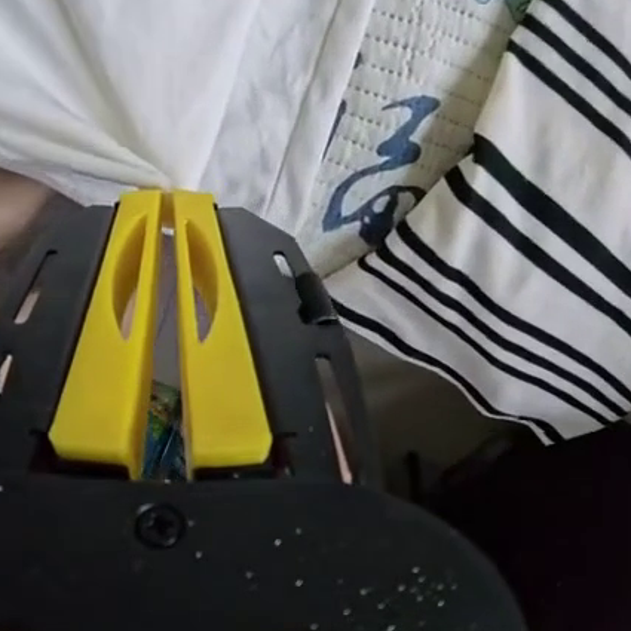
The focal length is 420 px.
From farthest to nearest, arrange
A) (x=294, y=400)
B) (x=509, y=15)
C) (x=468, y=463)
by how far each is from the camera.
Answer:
(x=468, y=463), (x=509, y=15), (x=294, y=400)

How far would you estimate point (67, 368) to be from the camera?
0.065 m

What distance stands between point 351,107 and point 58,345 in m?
0.175

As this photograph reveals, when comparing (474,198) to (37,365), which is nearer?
(37,365)

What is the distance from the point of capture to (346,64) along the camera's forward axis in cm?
17.9

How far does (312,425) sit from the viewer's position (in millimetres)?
72

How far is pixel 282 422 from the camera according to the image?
71 mm

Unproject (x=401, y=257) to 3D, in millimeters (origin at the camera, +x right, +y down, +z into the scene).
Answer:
(45, -28, 219)

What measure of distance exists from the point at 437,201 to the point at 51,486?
7.57 inches

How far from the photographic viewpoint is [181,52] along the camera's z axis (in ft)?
0.545

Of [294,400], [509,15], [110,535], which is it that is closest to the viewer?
[110,535]

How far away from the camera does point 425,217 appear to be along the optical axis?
203mm

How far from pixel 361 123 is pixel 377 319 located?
126 mm

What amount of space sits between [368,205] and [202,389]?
16.7 cm

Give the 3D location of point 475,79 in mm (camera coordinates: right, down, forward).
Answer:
(86, -106, 183)

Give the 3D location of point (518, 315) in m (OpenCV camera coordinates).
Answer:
(0.113, 0.005, 0.228)

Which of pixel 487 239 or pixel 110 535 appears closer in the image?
pixel 110 535

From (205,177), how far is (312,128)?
2.51 inches

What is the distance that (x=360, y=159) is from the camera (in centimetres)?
20.2

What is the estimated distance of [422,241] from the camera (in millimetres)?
209

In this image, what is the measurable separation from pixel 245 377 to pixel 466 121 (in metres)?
0.181

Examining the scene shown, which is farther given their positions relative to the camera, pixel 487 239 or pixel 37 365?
pixel 487 239

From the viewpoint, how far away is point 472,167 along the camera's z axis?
185 millimetres
